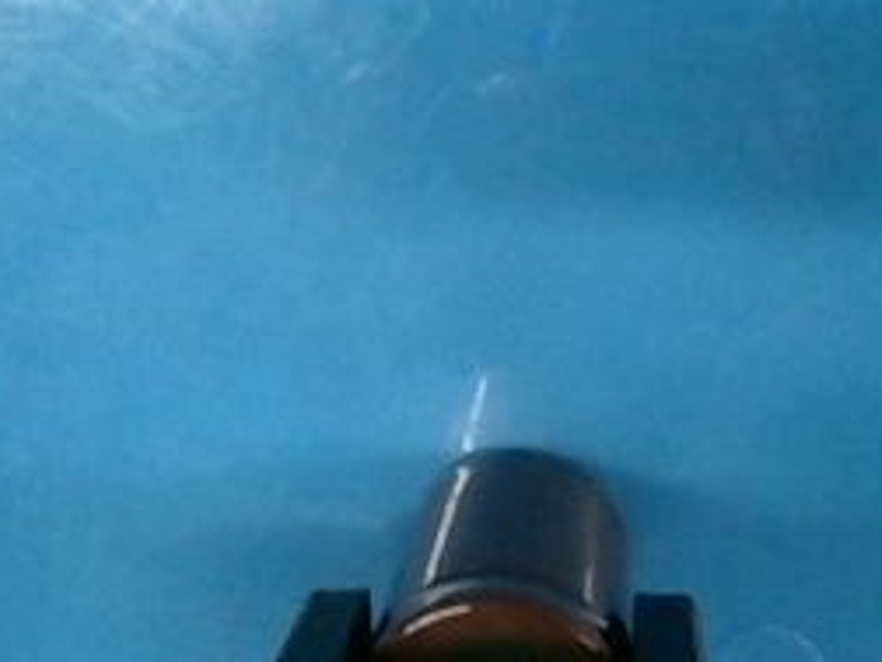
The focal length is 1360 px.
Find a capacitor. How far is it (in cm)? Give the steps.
Location: (491, 653)
Opposite edges: (372, 653), (631, 653)
Apparent size = 631 - 372 = 259 px
Real size ≈ 2.7 cm
Distance = focal length * real size / apparent size = 1360 * 2.7 / 259 = 14.2 cm
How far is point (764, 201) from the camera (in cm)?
17.9
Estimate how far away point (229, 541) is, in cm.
18.8
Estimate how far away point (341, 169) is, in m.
0.179
